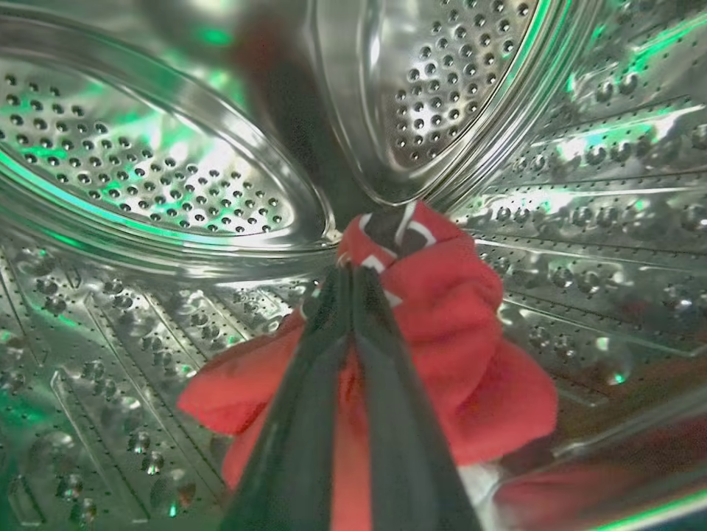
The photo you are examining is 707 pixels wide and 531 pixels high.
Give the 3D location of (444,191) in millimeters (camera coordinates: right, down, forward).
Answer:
(93, -77, 373)

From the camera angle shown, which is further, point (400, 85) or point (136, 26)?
point (400, 85)

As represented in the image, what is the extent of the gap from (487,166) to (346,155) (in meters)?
0.139

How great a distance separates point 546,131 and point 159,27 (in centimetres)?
31.9

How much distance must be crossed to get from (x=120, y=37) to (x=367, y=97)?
0.189m

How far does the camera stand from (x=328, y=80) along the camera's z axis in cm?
29.2

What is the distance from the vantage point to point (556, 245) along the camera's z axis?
0.281 m

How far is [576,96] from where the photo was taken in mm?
290

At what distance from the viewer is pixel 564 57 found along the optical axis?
0.288 meters

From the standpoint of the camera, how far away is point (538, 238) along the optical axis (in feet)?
0.966

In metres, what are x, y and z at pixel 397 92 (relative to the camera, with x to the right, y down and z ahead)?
(0.038, -0.153, 0.317)

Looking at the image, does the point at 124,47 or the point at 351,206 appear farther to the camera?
the point at 351,206

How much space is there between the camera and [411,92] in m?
0.320

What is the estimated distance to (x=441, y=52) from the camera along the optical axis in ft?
0.985

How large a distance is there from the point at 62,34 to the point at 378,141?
253 millimetres

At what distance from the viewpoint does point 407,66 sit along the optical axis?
30.5cm

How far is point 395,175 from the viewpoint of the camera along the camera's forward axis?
1.194 feet

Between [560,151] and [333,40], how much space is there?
8.19 inches

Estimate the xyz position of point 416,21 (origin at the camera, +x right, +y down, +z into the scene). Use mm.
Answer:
(51, -198, 286)

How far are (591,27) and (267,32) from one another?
0.818ft

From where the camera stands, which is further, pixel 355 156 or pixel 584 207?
pixel 355 156
